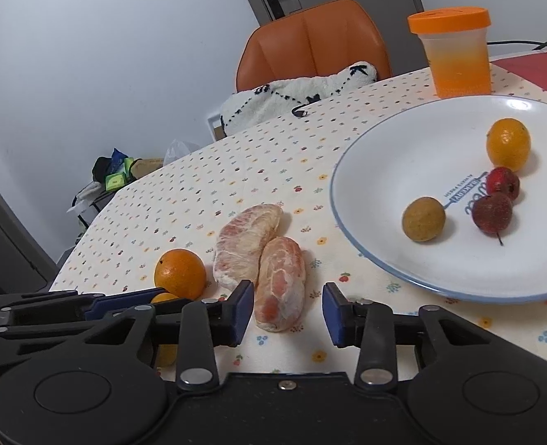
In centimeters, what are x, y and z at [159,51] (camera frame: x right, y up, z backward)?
(-65.8, 96.0, -146.7)

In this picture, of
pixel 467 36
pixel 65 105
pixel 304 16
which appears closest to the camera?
pixel 467 36

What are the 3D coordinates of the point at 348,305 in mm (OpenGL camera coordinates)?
(26, -28, -100)

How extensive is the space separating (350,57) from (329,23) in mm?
125

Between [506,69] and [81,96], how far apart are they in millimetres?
2131

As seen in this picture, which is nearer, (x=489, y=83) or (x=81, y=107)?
(x=489, y=83)

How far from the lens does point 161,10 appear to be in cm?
131.9

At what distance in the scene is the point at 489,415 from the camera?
37mm

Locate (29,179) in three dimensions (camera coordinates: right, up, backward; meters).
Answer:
(-2.058, 0.335, -1.951)

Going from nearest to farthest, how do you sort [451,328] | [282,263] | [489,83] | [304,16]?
1. [451,328]
2. [282,263]
3. [489,83]
4. [304,16]

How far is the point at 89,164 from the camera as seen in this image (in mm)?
1888

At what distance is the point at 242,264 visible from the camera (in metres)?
0.213

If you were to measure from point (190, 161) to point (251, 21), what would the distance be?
4.286 ft

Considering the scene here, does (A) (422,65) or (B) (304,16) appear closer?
(B) (304,16)

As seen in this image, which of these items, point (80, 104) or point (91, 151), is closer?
point (80, 104)

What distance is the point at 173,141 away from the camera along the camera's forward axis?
1793 mm

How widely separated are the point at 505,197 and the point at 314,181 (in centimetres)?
17.8

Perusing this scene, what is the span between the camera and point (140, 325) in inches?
3.16

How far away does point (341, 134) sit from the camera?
343mm

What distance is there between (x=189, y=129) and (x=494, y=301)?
1.863 m

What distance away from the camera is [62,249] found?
7.825ft

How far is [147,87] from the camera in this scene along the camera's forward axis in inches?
62.63

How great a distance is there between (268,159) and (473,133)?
0.771ft
